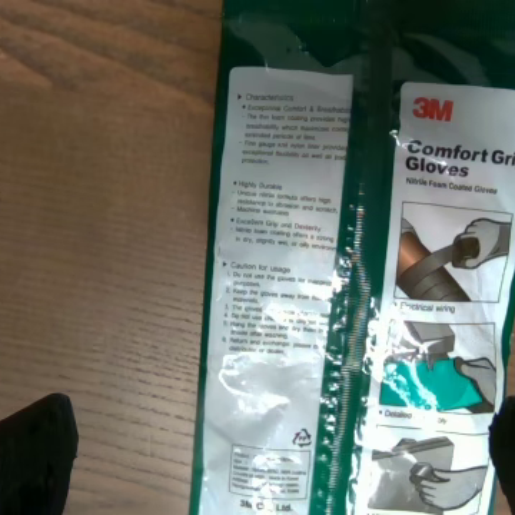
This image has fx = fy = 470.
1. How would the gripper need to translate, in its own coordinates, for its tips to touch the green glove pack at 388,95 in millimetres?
43 mm right / 50 mm up / 119 mm forward
